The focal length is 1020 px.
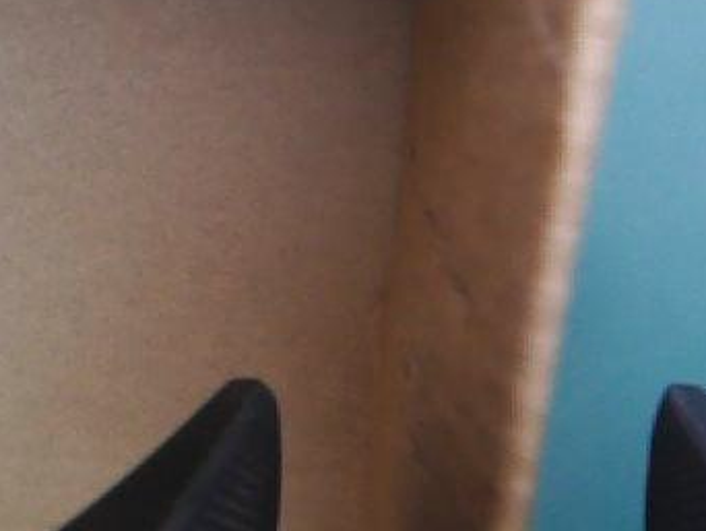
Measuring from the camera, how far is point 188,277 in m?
0.186

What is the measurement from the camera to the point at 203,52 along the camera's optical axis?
179 millimetres

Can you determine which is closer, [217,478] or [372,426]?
[217,478]

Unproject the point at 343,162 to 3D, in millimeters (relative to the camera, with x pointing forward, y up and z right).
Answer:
(183, 19, -2)

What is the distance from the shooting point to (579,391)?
0.194 m

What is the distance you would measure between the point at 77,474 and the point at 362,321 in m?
0.057

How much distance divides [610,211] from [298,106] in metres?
0.061

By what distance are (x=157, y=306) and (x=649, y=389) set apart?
93mm

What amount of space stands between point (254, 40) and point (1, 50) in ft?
0.137

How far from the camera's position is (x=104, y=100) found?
0.587 feet

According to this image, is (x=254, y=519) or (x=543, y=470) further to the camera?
(x=543, y=470)

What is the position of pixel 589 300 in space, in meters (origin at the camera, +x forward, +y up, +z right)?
(0.190, -0.007, 0.045)

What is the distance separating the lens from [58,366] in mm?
189

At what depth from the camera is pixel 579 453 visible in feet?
0.643

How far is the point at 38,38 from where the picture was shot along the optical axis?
0.585ft

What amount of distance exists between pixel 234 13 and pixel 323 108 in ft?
0.073

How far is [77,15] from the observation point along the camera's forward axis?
17.8cm

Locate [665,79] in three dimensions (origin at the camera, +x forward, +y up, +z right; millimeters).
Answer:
(183, 34, 58)

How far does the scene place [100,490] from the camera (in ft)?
0.633

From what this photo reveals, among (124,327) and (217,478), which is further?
(124,327)
